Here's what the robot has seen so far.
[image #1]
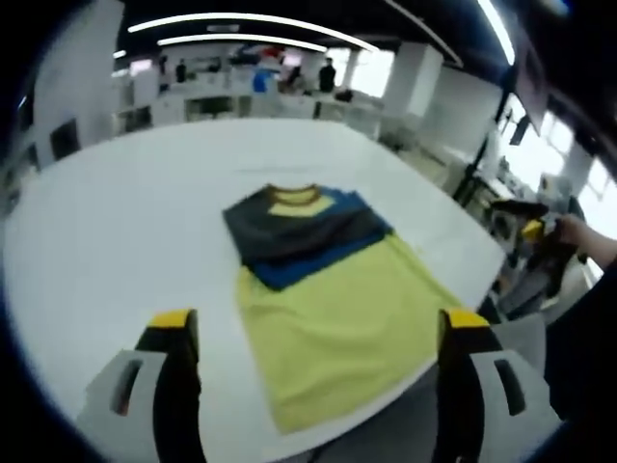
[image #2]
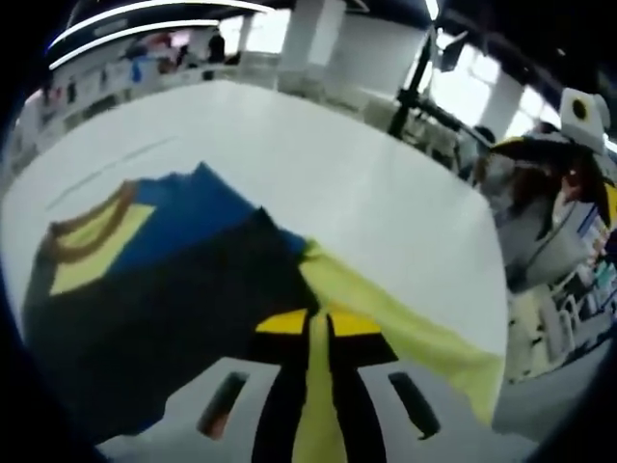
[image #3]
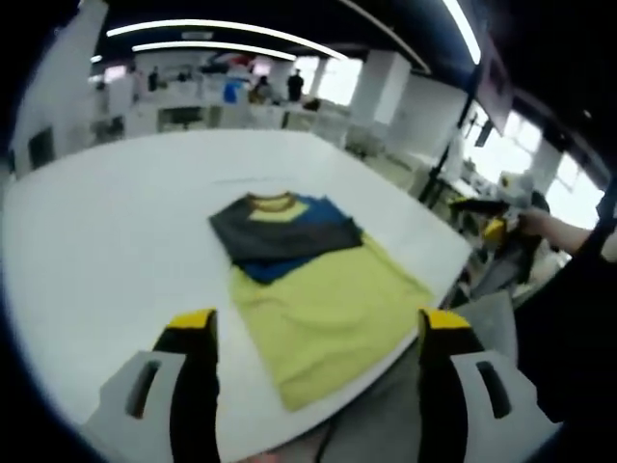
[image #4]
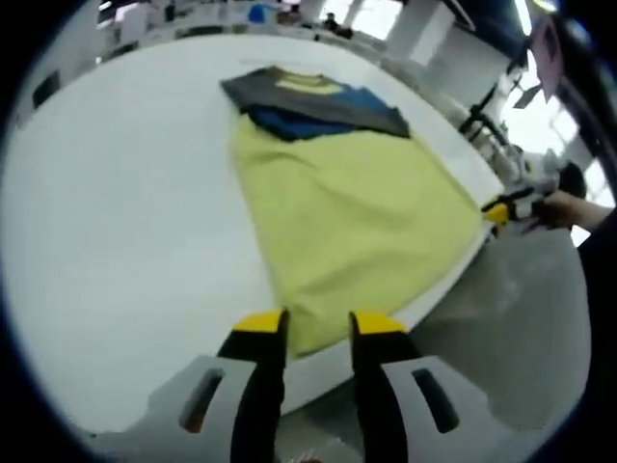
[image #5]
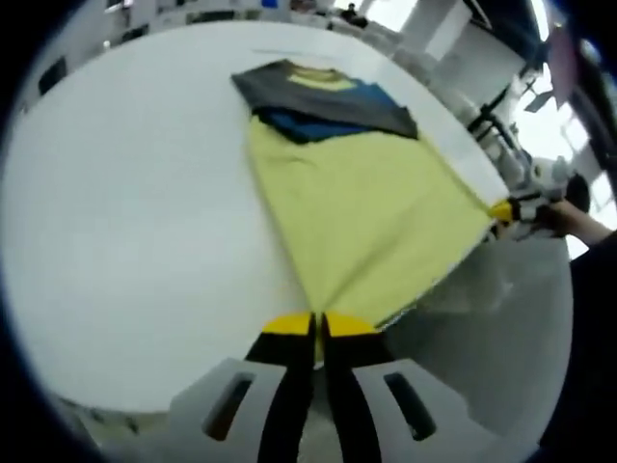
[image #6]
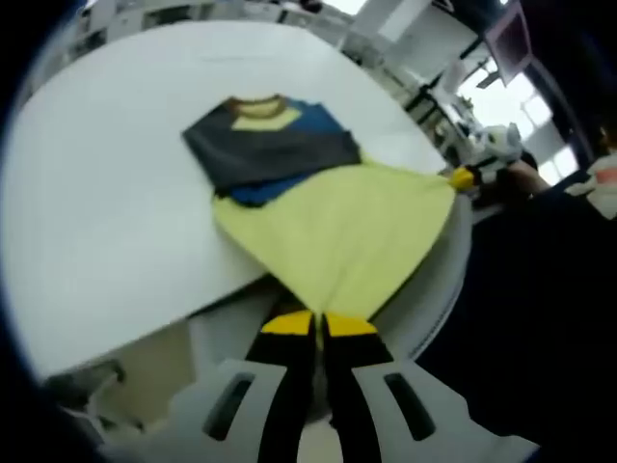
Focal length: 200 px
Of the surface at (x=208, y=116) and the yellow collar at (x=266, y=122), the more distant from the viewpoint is the yellow collar at (x=266, y=122).
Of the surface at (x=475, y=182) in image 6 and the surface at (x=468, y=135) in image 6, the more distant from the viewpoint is the surface at (x=468, y=135) in image 6.
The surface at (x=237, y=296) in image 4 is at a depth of twelve centimetres.
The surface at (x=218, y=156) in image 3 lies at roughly sixty-five centimetres from the camera.
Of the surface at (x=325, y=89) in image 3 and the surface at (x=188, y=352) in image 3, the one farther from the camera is the surface at (x=325, y=89) in image 3.
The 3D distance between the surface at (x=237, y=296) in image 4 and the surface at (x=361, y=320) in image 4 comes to eight centimetres.
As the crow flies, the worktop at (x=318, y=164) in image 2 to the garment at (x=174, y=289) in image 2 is twenty-three centimetres.
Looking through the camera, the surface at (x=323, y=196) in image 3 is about sixty-one centimetres away.
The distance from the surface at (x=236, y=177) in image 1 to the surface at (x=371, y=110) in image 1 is two hundred sixty centimetres.
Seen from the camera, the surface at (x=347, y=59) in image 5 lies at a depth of forty-nine centimetres.
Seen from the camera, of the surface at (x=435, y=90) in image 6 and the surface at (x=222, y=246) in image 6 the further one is the surface at (x=435, y=90) in image 6.
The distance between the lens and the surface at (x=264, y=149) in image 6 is thirty-one centimetres.
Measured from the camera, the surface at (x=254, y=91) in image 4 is twenty-five centimetres away.
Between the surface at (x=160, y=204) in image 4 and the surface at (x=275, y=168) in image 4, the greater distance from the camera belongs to the surface at (x=275, y=168) in image 4.
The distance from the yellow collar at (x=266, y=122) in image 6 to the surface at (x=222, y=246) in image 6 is twenty-five centimetres.
